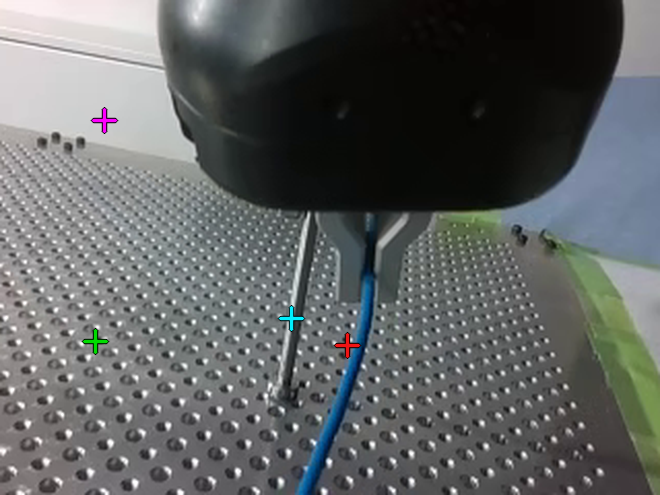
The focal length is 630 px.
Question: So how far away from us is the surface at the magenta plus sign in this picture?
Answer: approx. 118.0 cm

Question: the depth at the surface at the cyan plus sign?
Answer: approx. 32.4 cm

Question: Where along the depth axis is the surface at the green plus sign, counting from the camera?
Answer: approx. 36.1 cm

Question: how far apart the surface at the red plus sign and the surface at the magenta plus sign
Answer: approx. 94.1 cm

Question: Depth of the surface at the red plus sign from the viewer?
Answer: approx. 40.2 cm

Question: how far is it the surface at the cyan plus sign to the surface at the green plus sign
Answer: approx. 12.3 cm

